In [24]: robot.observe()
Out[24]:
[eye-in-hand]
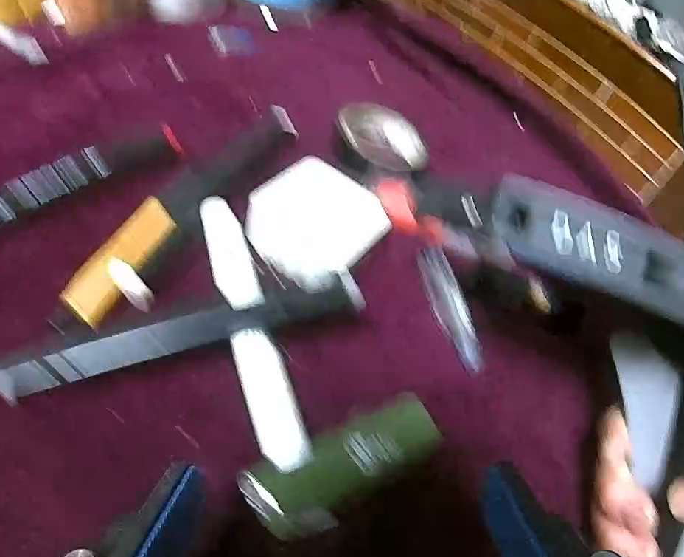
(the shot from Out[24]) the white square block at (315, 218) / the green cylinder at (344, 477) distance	11.7 centimeters
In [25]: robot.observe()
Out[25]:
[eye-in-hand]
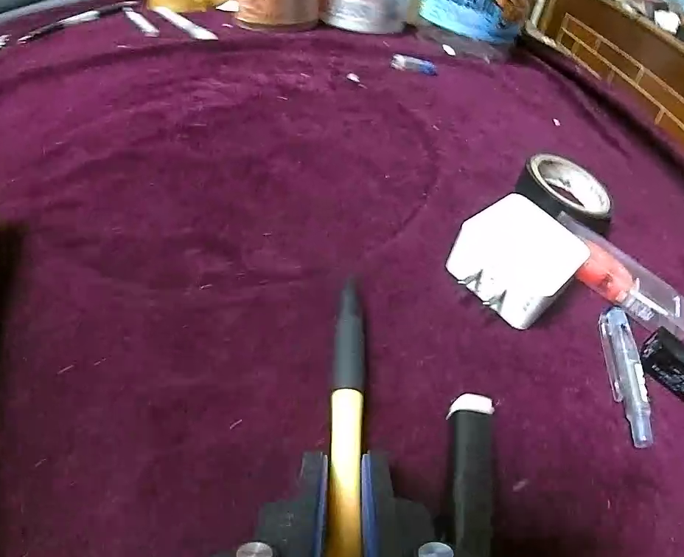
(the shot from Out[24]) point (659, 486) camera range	12.5 centimeters
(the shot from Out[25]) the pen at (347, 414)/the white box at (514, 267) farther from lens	The white box
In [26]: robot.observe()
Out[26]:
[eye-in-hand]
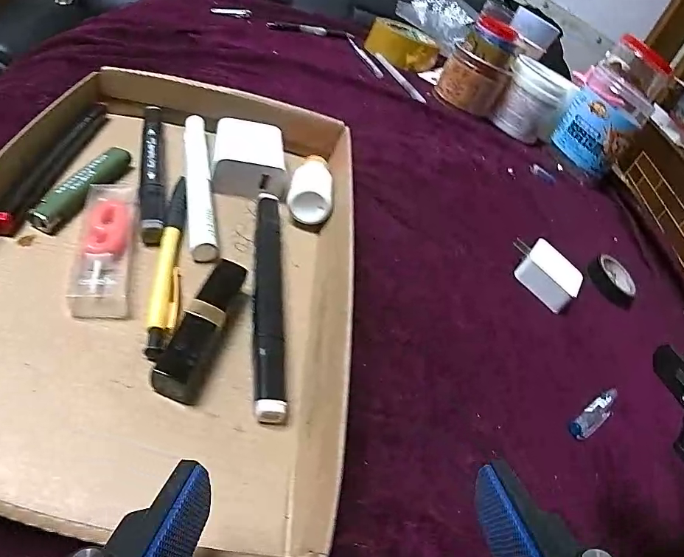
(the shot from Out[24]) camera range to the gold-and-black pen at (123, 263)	18.2 centimeters
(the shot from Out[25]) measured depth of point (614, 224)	24.2 centimeters
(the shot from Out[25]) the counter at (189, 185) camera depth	20.4 centimeters
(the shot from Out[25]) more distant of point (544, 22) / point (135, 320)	Point (544, 22)
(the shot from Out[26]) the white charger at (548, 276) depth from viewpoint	32.4 centimeters
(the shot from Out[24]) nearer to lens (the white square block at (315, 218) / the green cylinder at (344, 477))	The green cylinder
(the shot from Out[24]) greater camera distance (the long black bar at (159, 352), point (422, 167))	Point (422, 167)
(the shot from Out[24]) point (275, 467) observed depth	14.6 centimeters
